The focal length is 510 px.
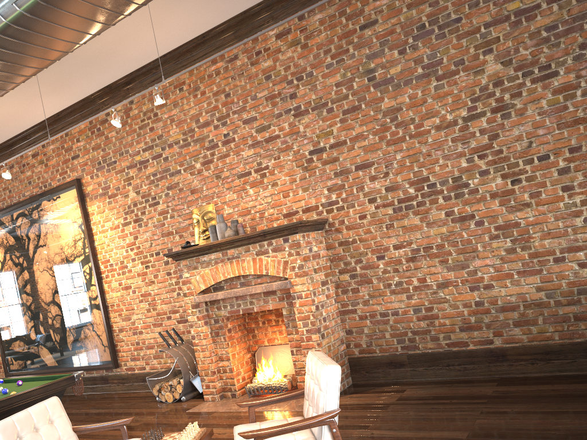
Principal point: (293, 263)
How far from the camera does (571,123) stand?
14.4 feet

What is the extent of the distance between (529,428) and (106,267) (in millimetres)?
6269

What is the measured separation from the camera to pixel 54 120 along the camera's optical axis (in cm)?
785

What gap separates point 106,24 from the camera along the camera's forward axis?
4.10 meters

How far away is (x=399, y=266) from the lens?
211 inches

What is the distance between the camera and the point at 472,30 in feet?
15.5

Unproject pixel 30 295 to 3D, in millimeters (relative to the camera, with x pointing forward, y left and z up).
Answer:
(8876, 4589, -568)

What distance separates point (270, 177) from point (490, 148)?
2.49m

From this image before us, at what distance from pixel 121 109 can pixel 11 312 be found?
14.9ft

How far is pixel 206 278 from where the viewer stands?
6055mm

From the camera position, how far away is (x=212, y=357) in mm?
6201

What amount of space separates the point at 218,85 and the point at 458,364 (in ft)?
14.2

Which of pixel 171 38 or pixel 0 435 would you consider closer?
pixel 0 435

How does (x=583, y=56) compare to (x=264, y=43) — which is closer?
(x=583, y=56)

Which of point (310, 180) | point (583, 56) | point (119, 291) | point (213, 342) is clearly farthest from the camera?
point (119, 291)

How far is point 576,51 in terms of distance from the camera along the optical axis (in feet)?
14.2

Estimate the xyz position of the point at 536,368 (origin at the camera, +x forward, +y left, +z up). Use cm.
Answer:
(475, -227, -98)

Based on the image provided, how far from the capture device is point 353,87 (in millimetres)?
5398

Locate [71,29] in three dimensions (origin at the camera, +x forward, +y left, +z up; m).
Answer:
(4.05, 1.77, 1.87)

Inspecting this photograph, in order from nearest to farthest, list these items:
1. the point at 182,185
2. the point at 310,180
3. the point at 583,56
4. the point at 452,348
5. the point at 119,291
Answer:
the point at 583,56
the point at 452,348
the point at 310,180
the point at 182,185
the point at 119,291

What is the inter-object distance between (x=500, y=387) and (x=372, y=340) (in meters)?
1.43

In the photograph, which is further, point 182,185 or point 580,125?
point 182,185

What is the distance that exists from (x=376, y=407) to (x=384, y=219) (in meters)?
1.93
